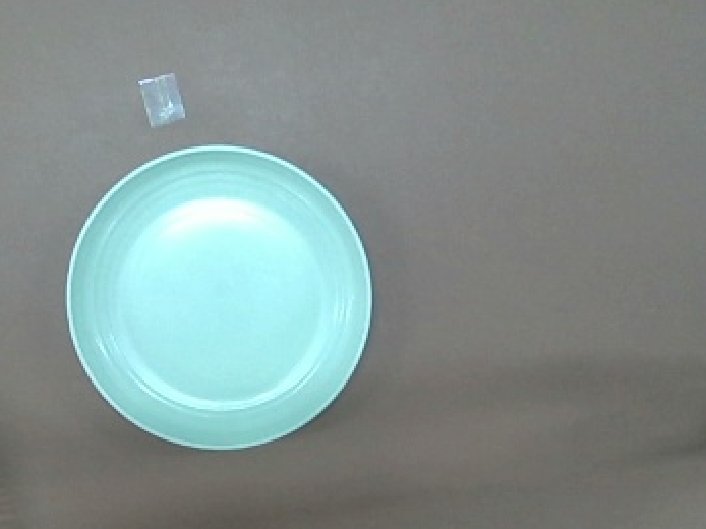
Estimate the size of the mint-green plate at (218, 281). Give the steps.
Real size ~ 19.8 cm
Edge pixels: (68, 298), (371, 298)
Apparent size = 371 - 68 = 303 px
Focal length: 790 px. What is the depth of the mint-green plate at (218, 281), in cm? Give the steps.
Distance = focal length * real size / apparent size = 790 * 19.8 / 303 = 51.6 cm
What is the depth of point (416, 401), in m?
0.550
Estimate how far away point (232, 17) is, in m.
0.507
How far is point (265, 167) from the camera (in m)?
0.507
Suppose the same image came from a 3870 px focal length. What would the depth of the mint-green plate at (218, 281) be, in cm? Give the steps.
Distance = focal length * real size / apparent size = 3870 * 19.8 / 303 = 252.9 cm
